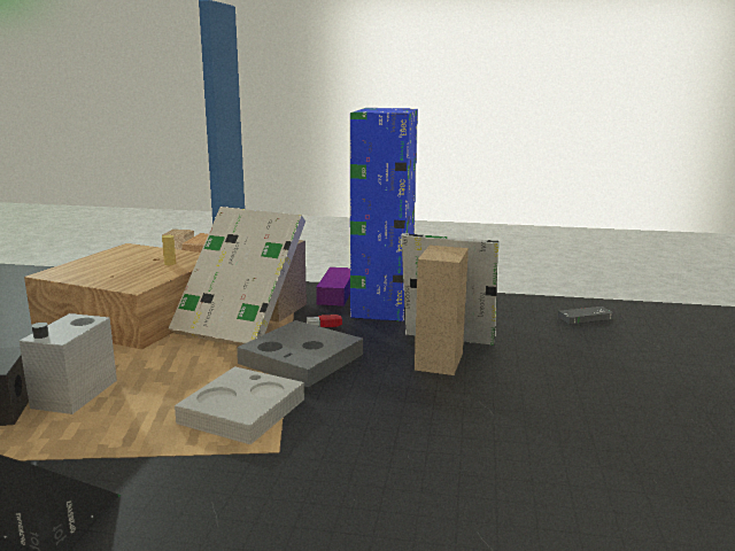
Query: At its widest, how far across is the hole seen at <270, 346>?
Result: 3 cm
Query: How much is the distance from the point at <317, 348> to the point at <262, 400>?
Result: 14 cm
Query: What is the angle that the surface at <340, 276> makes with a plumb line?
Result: 90°
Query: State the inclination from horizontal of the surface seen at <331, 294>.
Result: 89°
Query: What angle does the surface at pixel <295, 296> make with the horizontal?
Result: 90°
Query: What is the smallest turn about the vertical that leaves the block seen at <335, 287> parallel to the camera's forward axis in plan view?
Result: 8°
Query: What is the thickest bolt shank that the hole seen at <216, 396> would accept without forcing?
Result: 4 cm
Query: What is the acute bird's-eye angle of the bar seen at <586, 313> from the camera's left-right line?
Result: 17°
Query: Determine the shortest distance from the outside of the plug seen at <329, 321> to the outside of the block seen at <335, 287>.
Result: 6 cm
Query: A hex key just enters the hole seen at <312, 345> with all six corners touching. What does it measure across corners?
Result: 2 cm
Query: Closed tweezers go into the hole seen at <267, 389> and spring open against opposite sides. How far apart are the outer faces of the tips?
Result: 3 cm
